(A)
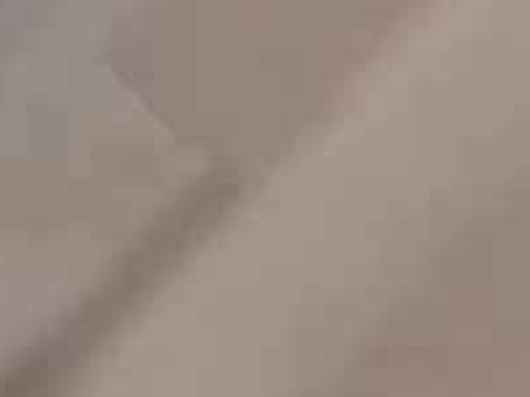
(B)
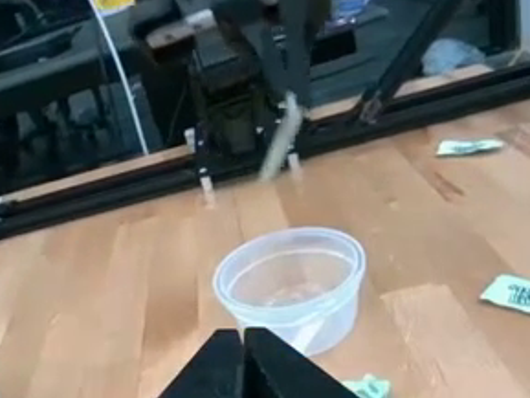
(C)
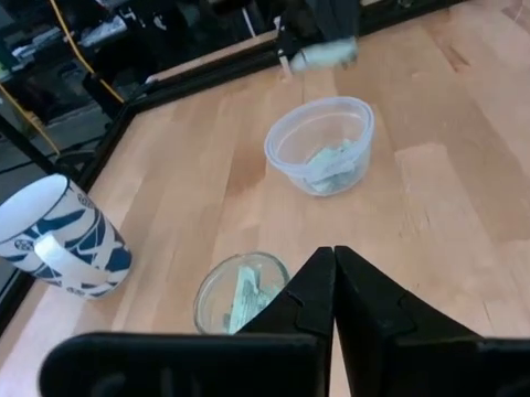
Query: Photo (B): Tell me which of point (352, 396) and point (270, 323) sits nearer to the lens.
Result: point (352, 396)
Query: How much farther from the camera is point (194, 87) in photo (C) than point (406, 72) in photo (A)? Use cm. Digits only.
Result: 44.1
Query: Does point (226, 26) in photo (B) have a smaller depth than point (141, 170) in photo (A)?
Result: no
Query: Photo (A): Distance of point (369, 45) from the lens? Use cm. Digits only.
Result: 21.0
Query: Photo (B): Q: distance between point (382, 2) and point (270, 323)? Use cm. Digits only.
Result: 87.1
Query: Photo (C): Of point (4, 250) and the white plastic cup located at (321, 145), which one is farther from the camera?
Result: white plastic cup located at (321, 145)
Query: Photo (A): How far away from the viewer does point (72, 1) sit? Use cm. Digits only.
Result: 22.2
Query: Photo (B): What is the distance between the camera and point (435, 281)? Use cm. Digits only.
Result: 45.6
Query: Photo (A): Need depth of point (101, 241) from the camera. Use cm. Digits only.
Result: 21.8
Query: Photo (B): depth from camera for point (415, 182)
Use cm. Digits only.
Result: 61.2
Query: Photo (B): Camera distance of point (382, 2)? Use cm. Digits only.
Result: 112.1
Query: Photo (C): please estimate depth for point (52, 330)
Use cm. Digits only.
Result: 35.9
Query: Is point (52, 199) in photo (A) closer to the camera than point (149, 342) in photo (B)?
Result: yes
